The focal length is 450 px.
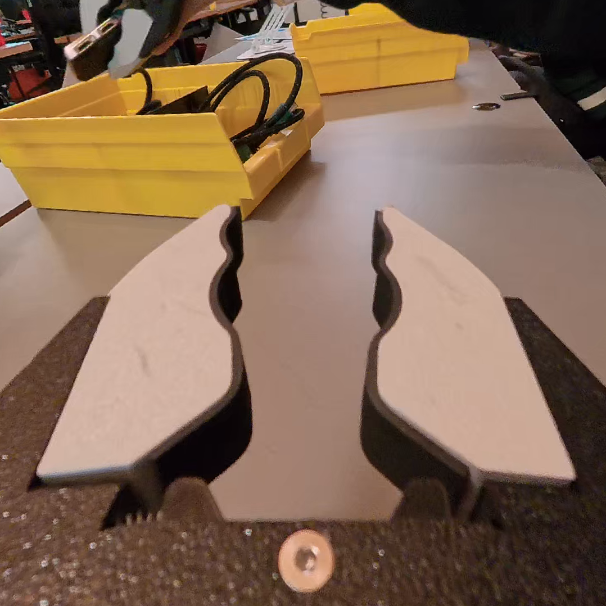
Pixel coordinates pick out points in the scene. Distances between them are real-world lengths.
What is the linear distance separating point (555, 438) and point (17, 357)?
0.322m

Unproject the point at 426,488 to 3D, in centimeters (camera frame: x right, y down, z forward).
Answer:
(1.6, 2.4, 6.2)

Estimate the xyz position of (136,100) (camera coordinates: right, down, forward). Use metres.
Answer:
(-0.218, -0.269, 0.568)

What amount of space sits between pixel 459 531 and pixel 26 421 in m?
0.062

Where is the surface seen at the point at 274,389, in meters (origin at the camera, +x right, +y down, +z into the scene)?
(-0.016, 0.044, 0.252)

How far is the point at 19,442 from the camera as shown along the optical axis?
0.224ft

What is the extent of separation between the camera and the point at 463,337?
0.083 m

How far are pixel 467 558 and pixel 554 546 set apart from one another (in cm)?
1.3

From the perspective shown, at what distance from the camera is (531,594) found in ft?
0.164

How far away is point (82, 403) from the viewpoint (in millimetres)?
73

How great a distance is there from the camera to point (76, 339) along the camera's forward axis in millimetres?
84

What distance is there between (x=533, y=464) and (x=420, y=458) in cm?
1.5

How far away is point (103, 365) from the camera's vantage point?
0.079 m

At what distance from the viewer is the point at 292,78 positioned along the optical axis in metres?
0.490

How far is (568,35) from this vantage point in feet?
0.983

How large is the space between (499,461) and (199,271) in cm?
6.7

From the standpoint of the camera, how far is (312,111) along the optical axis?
1.587ft
